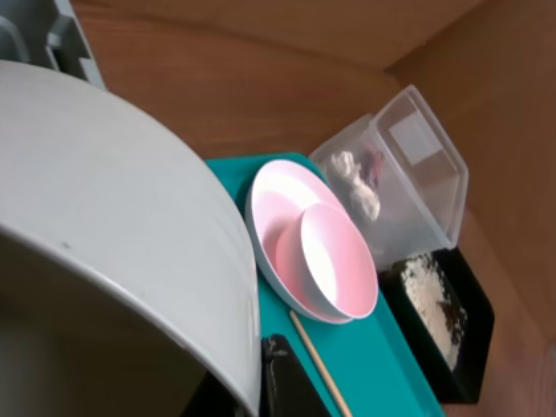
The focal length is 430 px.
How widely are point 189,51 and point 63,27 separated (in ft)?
0.893

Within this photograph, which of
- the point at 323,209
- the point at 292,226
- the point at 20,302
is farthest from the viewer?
the point at 323,209

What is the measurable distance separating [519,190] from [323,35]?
0.638 metres

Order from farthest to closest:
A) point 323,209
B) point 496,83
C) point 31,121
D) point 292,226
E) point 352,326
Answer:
point 496,83 → point 352,326 → point 323,209 → point 292,226 → point 31,121

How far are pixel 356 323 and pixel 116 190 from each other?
0.456 meters

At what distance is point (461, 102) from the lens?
106.5 cm

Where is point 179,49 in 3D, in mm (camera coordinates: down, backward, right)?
(-178, -475, -110)

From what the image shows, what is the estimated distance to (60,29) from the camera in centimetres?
22.8

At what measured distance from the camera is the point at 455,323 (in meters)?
0.694

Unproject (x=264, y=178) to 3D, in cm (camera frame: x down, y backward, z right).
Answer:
(-3.1, -44.8, -1.4)

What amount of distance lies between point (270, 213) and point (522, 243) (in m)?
0.859

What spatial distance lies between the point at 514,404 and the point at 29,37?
2.773 feet

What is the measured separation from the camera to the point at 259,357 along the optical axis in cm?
8.1

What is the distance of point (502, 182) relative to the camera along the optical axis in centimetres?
105.5

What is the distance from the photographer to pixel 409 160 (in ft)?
2.633

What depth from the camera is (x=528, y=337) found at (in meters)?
0.973

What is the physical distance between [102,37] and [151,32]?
71mm

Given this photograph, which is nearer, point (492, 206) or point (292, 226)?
point (292, 226)

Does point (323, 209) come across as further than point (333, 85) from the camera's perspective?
No

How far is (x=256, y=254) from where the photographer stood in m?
0.393

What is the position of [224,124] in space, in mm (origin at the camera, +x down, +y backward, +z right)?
(-93, -475, -59)

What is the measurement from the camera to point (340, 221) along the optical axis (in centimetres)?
46.2

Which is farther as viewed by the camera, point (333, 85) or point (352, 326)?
point (333, 85)
